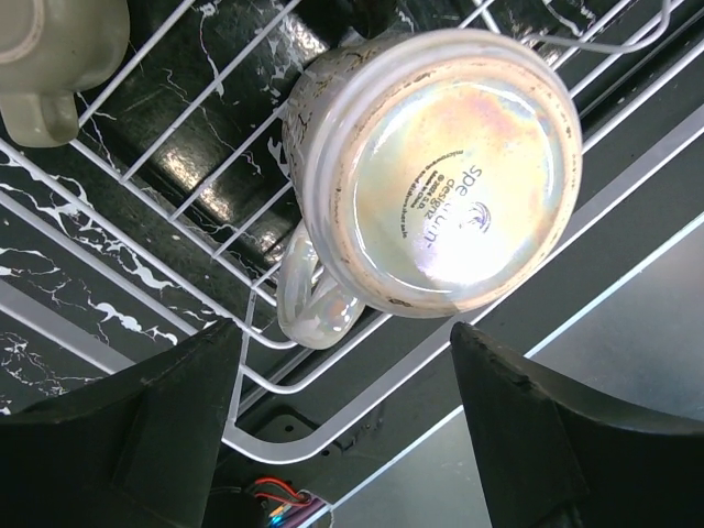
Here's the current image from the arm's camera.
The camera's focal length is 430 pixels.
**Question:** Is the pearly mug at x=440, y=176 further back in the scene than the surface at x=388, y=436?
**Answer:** No

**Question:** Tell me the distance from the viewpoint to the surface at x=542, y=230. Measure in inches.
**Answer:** 5.2 in

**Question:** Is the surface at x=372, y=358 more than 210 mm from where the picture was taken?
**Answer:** Yes

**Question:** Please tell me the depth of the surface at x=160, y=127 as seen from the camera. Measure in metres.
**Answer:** 0.223 m

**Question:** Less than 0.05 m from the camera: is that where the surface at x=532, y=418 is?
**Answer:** No

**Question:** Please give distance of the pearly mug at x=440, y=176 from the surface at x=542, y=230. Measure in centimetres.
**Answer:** 4.0 cm

